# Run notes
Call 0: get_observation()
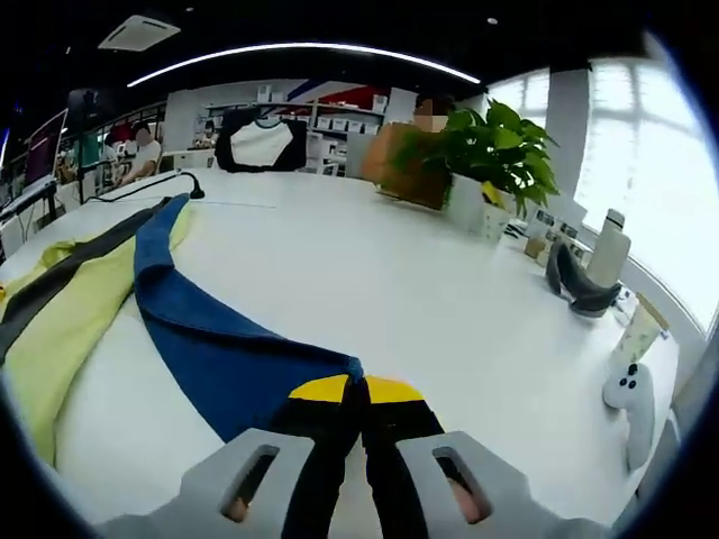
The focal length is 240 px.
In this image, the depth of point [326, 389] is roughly 8.8 centimetres.
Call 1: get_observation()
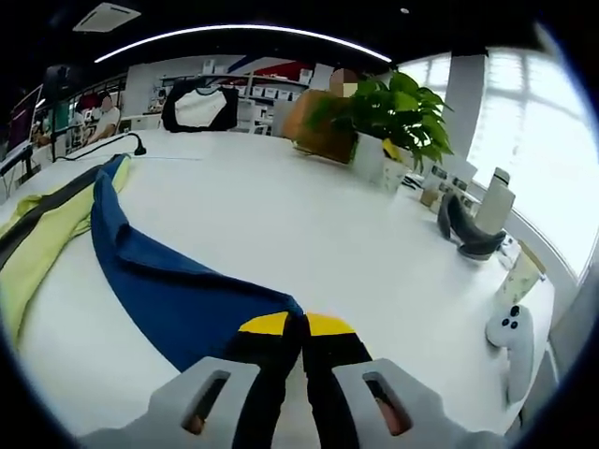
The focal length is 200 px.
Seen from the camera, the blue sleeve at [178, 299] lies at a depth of 11.8 centimetres.
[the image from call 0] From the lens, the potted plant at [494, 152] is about 41.9 centimetres away.
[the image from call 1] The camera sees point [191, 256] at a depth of 15.6 centimetres.
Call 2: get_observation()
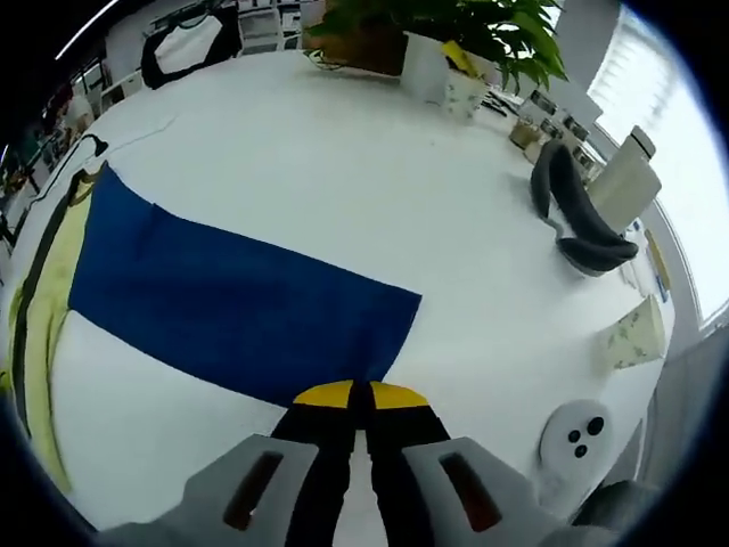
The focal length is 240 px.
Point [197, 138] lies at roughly 21.8 centimetres from the camera.
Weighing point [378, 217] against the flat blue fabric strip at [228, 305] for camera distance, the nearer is the flat blue fabric strip at [228, 305].
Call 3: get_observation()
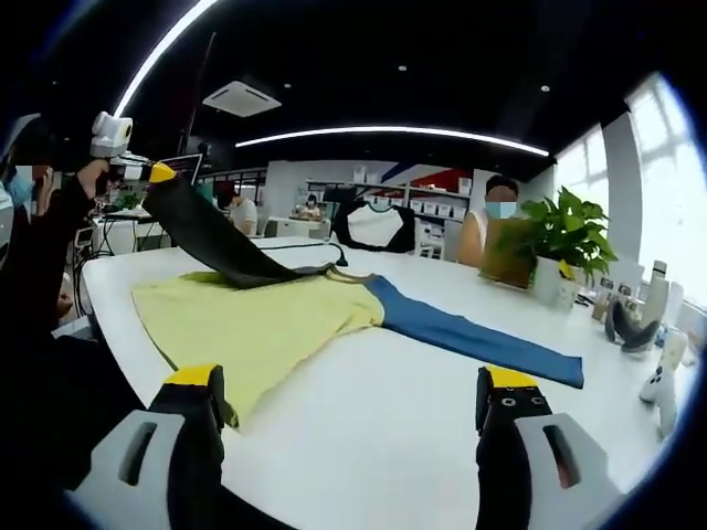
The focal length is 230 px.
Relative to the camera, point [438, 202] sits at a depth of 475.9 centimetres.
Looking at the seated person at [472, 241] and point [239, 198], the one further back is point [239, 198].
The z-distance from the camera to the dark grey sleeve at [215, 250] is 34.4 centimetres.
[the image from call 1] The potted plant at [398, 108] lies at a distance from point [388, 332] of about 48.2 centimetres.
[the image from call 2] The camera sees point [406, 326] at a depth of 14.2 centimetres.
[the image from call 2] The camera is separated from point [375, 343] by 13.4 centimetres.
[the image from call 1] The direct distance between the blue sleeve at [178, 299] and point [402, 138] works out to 57.2 centimetres.
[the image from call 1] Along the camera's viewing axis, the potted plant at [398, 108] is 37.9 centimetres out.
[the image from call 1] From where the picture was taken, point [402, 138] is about 44.4 centimetres away.
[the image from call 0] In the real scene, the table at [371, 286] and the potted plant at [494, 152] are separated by 44.4 centimetres, point to point.
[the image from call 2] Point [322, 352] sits 12.9 centimetres from the camera.
